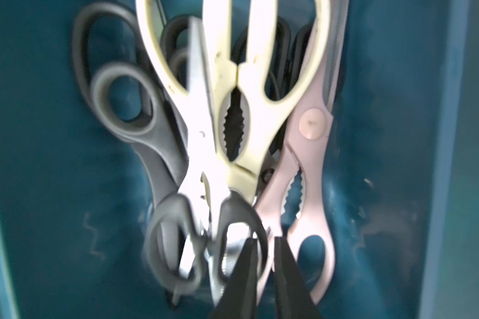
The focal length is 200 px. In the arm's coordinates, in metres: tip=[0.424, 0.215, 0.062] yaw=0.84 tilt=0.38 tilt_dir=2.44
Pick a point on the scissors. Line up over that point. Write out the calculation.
Scissors: at (259, 120)
Where the gripper would land: (265, 254)
Error right in the picture ≈ -0.003 m
Error up in the picture ≈ 0.060 m
Picture right, in the arm's axes = (cos(yaw), sin(yaw)) = (cos(0.84), sin(0.84)) = (0.667, 0.745)
Picture up, in the arm's axes = (-sin(yaw), cos(yaw)) = (-0.745, 0.667)
Move = error right × picture right + error up × picture up = -0.003 × (0.667, 0.745) + 0.060 × (-0.745, 0.667) = (-0.047, 0.038) m
Goal = tip + move = (0.424, 0.215) + (-0.047, 0.038) = (0.377, 0.253) m
Length of the move = √((-0.047)² + 0.038²) = 0.060 m
Lined up before the move (within 0.02 m)? 0.060 ≥ 0.02, so no
